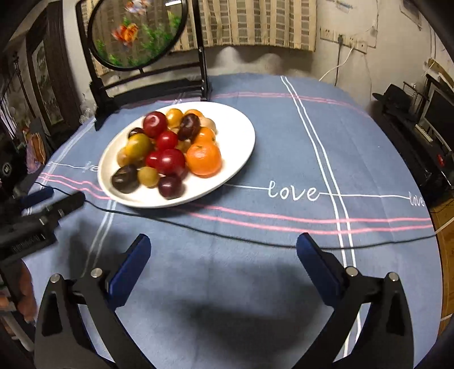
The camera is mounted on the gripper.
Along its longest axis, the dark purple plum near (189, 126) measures 1.6 inches.
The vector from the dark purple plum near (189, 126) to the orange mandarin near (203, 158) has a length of 2.2 inches.
